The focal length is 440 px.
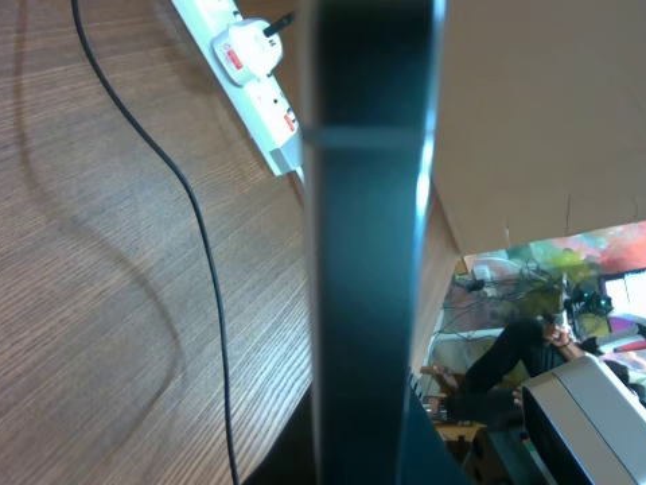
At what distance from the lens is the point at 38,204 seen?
296 millimetres

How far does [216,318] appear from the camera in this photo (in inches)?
15.44

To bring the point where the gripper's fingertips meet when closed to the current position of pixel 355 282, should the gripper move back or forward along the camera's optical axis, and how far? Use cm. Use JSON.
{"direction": "back", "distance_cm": 4.4}

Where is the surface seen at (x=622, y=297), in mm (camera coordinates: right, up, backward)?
(1571, -286, -2152)

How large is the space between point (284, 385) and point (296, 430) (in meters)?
0.389

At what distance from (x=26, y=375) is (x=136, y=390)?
0.072 m

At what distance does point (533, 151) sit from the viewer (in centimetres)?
74.7

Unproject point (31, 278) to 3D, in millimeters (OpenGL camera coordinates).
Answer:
(-181, -22, -285)

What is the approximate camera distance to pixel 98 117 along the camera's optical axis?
33.8 centimetres

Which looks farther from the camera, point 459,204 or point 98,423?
point 459,204

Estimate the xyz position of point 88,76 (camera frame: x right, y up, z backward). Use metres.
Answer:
(-0.174, 0.124, -0.338)

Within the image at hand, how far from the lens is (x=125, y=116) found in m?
0.355

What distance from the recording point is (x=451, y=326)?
8.178 ft

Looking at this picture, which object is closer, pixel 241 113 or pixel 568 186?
pixel 241 113

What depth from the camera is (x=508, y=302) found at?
2431 millimetres

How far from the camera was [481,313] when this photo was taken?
2488 millimetres

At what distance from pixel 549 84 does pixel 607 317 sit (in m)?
1.947

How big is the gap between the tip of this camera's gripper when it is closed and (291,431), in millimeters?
25

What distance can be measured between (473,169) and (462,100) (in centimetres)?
13.4

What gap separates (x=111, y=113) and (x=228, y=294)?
175 mm

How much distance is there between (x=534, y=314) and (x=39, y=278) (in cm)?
239.5

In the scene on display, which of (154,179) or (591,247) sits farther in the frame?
(591,247)

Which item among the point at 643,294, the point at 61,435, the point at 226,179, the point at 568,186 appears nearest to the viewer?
the point at 61,435

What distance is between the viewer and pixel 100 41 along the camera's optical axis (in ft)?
1.150

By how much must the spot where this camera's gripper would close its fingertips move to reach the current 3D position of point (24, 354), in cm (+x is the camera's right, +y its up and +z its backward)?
(-18.6, -3.4, -18.1)

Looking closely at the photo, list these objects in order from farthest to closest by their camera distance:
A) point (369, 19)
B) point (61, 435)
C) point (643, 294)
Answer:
point (643, 294) > point (61, 435) > point (369, 19)

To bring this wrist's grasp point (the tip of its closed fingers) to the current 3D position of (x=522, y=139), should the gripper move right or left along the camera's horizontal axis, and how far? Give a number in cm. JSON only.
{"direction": "right", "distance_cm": 34.6}
